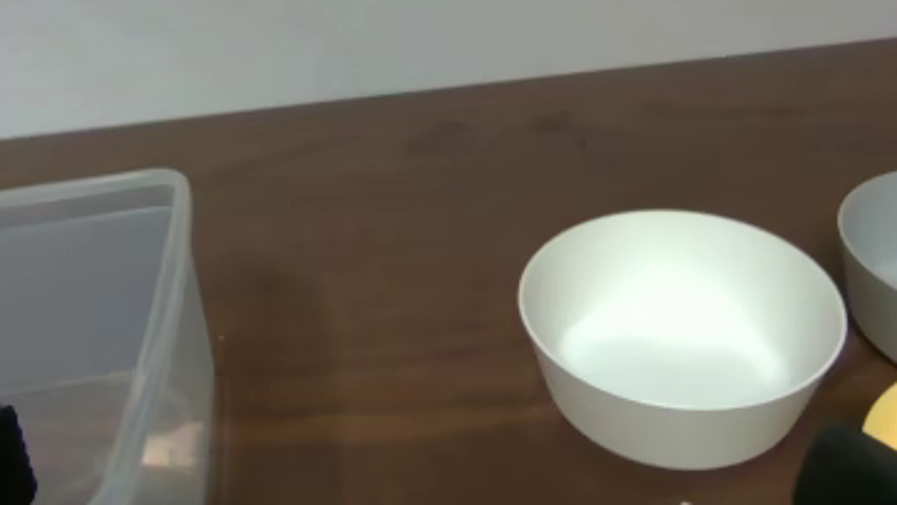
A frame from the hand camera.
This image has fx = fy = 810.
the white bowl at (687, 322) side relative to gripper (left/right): right
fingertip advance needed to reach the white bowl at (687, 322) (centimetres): 22.9
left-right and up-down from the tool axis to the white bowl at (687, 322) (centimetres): 12.6 to the right and 13.3 down
